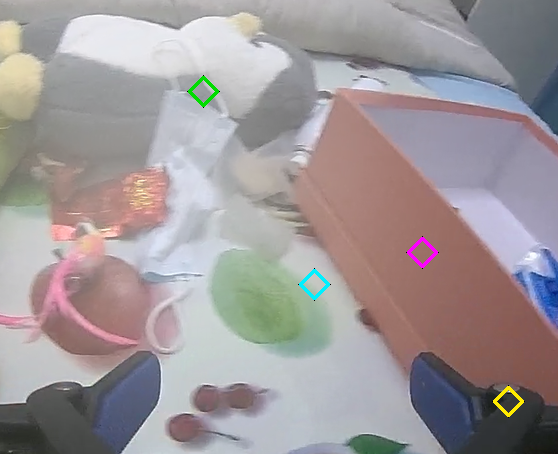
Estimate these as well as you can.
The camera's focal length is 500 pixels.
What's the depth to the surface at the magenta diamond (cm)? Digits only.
33.9
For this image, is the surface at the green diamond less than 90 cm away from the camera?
Yes.
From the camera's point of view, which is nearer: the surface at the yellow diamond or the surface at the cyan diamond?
surface at the yellow diamond
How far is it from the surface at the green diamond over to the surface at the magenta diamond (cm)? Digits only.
22.8
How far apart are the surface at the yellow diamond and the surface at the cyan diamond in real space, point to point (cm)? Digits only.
30.9
